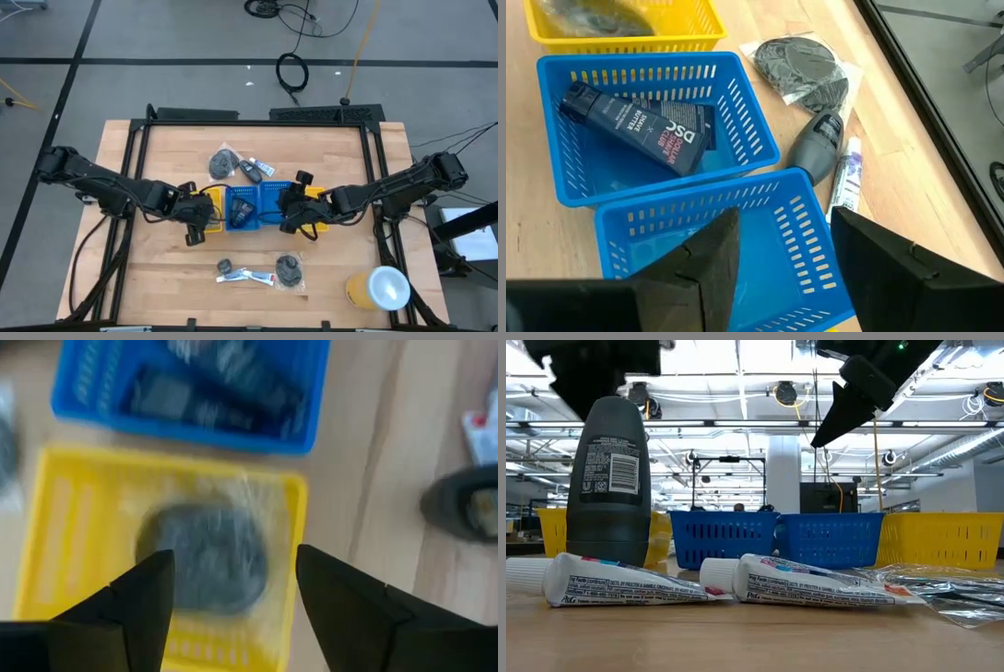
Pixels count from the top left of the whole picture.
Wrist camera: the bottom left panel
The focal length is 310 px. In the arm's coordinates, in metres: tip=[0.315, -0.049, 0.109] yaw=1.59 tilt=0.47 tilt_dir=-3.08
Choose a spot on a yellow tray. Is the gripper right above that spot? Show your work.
Yellow tray: at (68, 526)
Where the gripper would land: (226, 549)
Offset right in the image ≈ -0.102 m
Offset up in the image ≈ 0.014 m
Image right, in the arm's axes = (cos(yaw), sin(yaw)) = (cos(1.59), sin(1.59)) = (-0.019, 1.000)
Image up, in the arm's axes = (-sin(yaw), cos(yaw)) = (-1.000, -0.019)
Move = offset right × image right + offset up × image up = -0.102 × (-0.019, 1.000) + 0.014 × (-1.000, -0.019) = (-0.012, -0.102) m
New position = tip + move = (0.315, -0.049) + (-0.012, -0.102) = (0.303, -0.151) m
Distance to move = √((-0.012)² + (-0.102)²) = 0.103 m
Lined up (within 0.02 m)? 0.103 ≥ 0.02, so no
